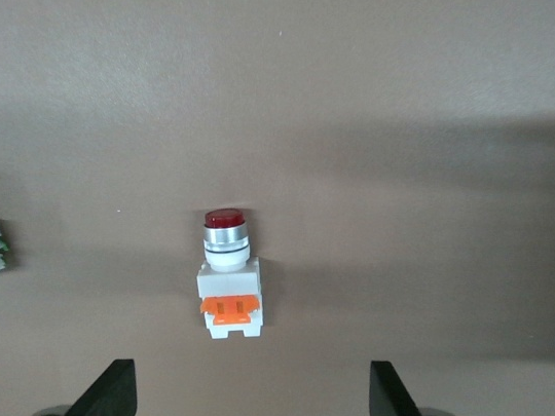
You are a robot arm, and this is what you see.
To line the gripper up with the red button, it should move 2 cm to the left and 6 cm up.
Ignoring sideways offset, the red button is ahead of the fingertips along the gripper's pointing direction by 8 cm.
